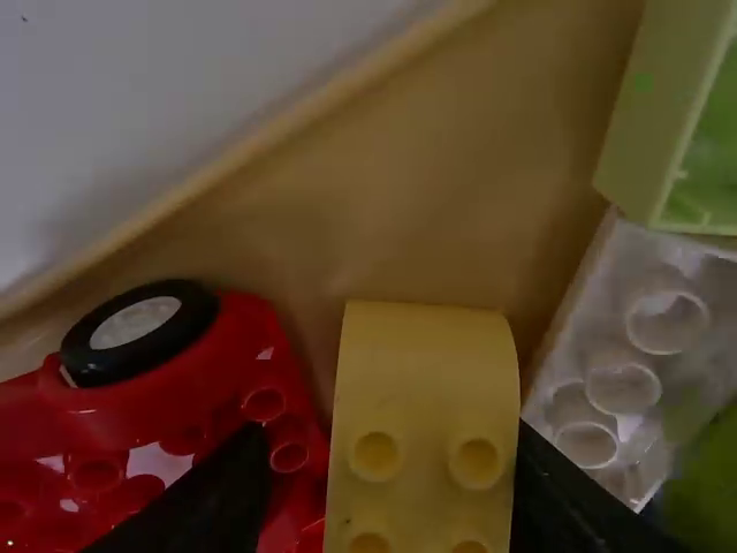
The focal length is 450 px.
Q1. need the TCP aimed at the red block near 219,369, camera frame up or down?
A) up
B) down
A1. A

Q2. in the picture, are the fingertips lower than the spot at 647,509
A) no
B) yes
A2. A

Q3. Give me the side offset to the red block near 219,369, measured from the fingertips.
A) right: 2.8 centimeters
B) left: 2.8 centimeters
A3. B

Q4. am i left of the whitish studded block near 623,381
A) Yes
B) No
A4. A

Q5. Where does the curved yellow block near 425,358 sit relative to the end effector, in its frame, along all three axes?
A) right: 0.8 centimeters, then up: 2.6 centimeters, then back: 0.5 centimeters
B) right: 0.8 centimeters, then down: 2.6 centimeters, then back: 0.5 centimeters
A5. A

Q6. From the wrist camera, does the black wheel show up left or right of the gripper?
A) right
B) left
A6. B

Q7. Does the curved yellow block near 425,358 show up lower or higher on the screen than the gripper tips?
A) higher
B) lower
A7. A

